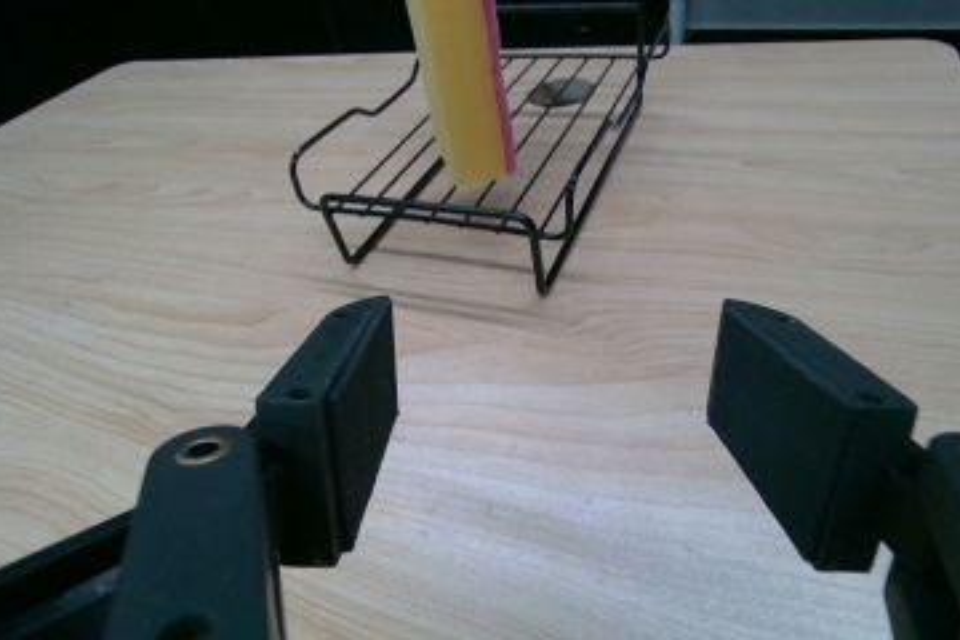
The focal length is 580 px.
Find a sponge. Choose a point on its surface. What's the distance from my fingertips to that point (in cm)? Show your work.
Where the fingertips would meet: at (551, 353), depth ~ 11.2 cm
Sponge: at (462, 65), depth ~ 23.7 cm
Ahead = object depth - fingertip depth = 23.7 - 11.2 = 12.5 cm
Right of the fingertips ~ -2.6 cm
Down from the fingertips ~ -11.1 cm
Distance = sqrt(ahead**2 + right**2 + down**2) = sqrt(12.5**2 + (-2.6)**2 + (-11.1)**2) = 16.9 cm
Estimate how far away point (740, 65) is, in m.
0.411
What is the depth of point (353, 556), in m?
0.190
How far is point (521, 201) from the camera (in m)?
0.327
